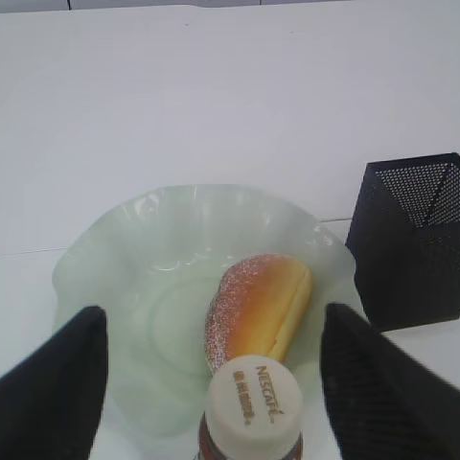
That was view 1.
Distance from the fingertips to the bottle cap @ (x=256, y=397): 4.5 cm.
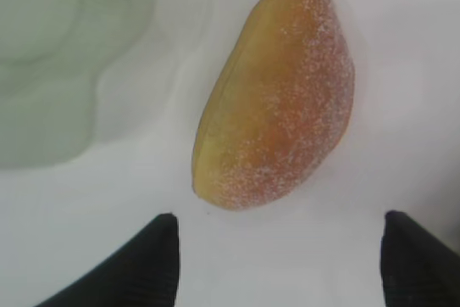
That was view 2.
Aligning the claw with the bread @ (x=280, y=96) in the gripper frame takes 0.1 cm to the right and 2.5 cm up.
